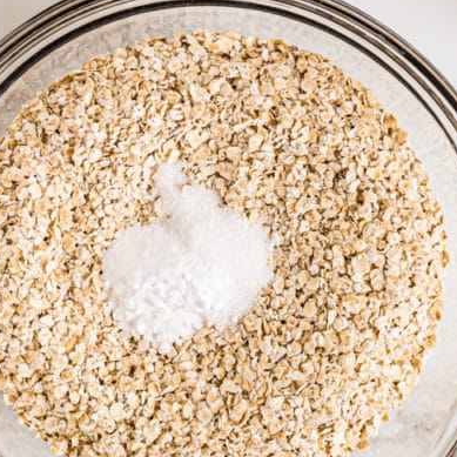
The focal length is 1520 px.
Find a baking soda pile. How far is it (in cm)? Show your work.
Pixel: (186, 266)
Endpoints: (120, 324), (242, 214)
Size in the image = sqrt((242 - 120)^2 + (324 - 214)^2) = 164 px
Actual size: about 6.4 cm
Depth = focal length * actual size / size in the image = 1520 * 6.4 / 164 = 59.3 cm
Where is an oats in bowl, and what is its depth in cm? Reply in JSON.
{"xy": [291, 324], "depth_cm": 59.8}
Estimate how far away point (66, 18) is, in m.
0.634
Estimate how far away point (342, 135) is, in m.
0.602
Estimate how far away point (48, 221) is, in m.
0.596
